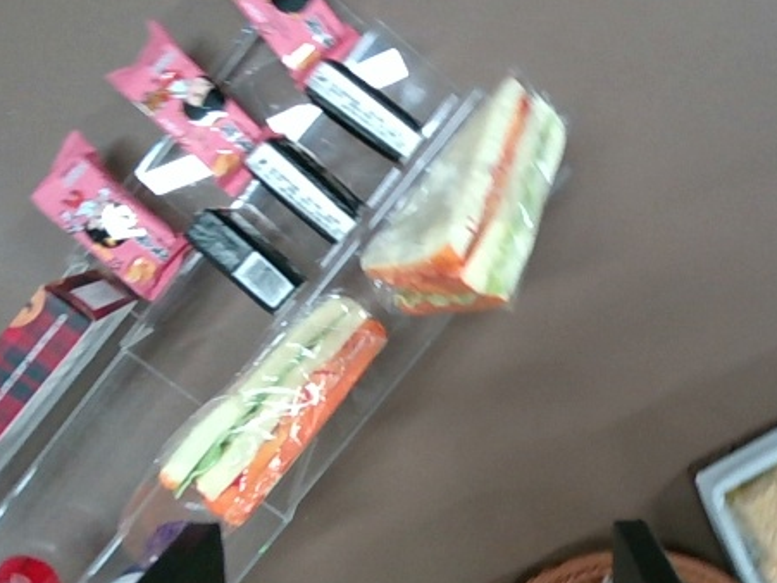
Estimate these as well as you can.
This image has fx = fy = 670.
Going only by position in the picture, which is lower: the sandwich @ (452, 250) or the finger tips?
In the picture, the finger tips appear lower than the sandwich @ (452, 250).

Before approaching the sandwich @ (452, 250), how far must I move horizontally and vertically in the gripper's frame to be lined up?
The gripper should go 3 millimeters to the right and 56 millimeters up.

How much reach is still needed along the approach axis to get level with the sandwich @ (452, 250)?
Close to 146 millimeters.

